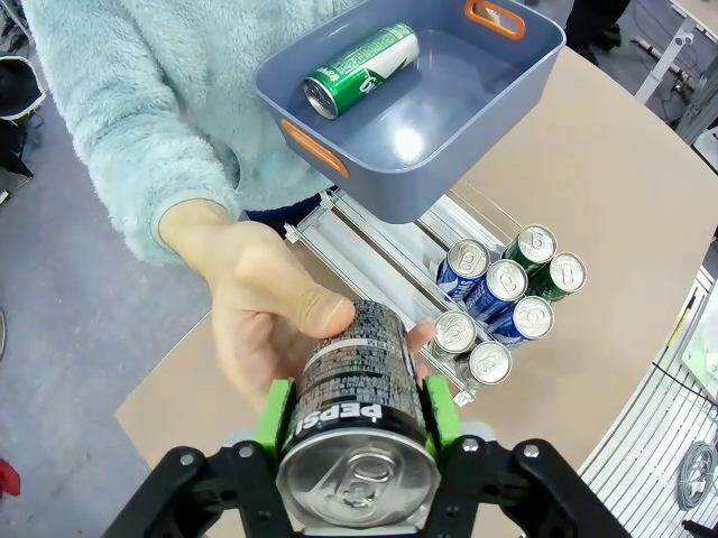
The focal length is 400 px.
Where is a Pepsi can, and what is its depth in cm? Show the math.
Position in the image: (465, 263)
Edge pixels: (447, 254), (477, 281)
Size in the image = √((477 − 447)² + (281 − 254)²) = 40 px
Physical size ≈ 4.9 cm
Distance = focal length × physical size / size in the image = 400 × 4.9 / 40 = 49.0 cm
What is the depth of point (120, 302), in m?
1.571
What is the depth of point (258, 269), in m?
0.198
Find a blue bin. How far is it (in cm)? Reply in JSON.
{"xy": [397, 150], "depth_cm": 39.8}
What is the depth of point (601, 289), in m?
0.589
